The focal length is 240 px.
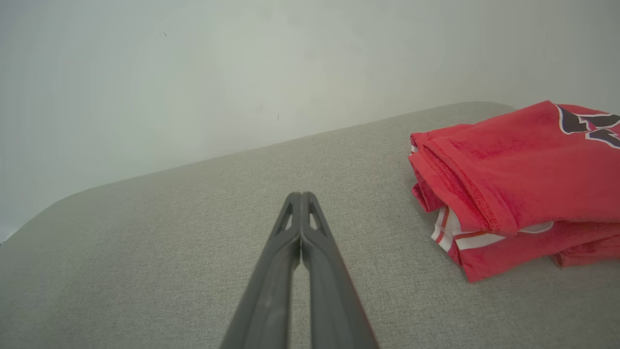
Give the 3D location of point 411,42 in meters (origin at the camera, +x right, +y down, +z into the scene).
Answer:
(0.230, -0.290, 0.520)

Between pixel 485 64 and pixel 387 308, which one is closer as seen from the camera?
pixel 387 308

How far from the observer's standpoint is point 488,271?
17.9 cm

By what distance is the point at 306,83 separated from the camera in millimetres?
566

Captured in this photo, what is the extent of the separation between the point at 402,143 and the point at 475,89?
14.70 inches

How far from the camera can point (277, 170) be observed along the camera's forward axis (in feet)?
1.222

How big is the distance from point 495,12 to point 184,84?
712 millimetres

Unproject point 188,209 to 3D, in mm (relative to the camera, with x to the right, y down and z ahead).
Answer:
(-171, 51, 337)

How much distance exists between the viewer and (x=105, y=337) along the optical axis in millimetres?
214

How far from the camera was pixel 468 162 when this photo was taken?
0.681 feet

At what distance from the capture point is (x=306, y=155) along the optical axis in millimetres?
396

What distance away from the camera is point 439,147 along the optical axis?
0.776 feet

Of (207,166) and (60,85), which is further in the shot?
(60,85)

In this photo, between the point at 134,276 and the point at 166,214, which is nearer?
the point at 134,276

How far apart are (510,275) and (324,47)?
51.3 centimetres

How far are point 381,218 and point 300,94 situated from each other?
1.377ft

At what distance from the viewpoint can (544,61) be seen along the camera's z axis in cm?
53.5

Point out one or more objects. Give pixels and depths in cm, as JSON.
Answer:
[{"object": "garment", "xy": [514, 180], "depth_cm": 18.0}]
